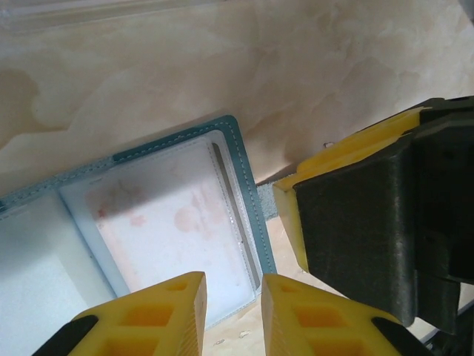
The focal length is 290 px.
**Question:** aligned with the pale card at (171, 231) within 2 in? Answer yes or no.
**Answer:** Yes.

**Question:** To aim the TCP right at the card holder at (240, 171), is that up or down in the image?
**Answer:** Up.

